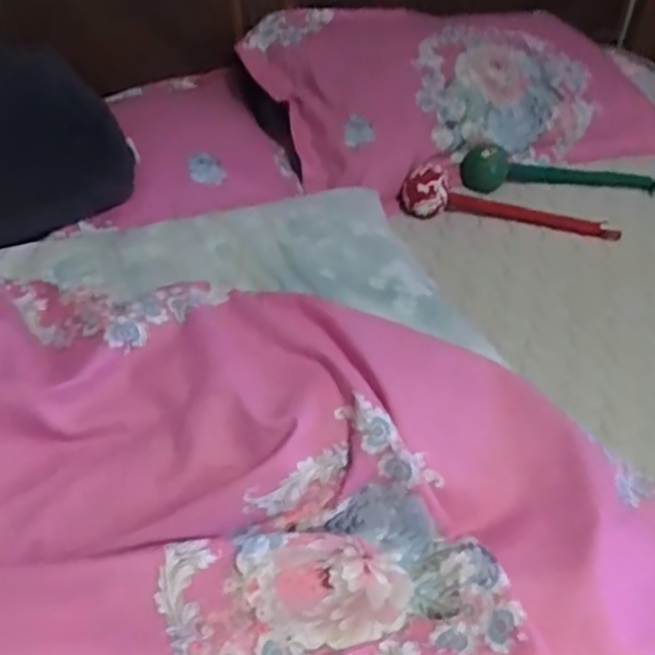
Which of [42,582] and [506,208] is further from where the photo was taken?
[506,208]

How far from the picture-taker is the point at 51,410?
68.0cm

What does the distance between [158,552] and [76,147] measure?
74.0 cm

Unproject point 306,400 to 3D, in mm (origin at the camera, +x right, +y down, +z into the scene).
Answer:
(-20, 70, 699)

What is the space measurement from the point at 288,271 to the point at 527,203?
451 millimetres

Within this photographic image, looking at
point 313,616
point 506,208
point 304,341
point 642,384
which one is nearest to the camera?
point 313,616

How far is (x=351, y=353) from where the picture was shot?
74.9 centimetres

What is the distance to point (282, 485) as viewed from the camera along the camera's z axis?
67.6 centimetres

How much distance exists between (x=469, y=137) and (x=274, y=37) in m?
0.358

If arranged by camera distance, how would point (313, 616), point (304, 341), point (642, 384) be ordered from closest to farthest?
point (313, 616) < point (304, 341) < point (642, 384)

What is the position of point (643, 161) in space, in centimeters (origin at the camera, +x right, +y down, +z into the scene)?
(53.9, -28.3, 122.1)

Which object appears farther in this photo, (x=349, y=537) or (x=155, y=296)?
(x=155, y=296)

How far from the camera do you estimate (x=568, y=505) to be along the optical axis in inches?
27.32

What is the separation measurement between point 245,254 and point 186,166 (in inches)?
9.32

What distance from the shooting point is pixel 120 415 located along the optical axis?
69.8cm

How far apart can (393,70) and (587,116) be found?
0.340 m

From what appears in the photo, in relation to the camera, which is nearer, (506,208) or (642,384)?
(642,384)

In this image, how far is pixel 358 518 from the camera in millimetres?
715

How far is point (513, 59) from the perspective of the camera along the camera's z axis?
116.9 centimetres

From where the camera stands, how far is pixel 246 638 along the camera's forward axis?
64.9 cm

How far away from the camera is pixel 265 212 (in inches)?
37.84

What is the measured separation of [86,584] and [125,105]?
81.6cm

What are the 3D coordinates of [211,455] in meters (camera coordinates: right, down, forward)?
(-0.111, 0.122, 0.687)
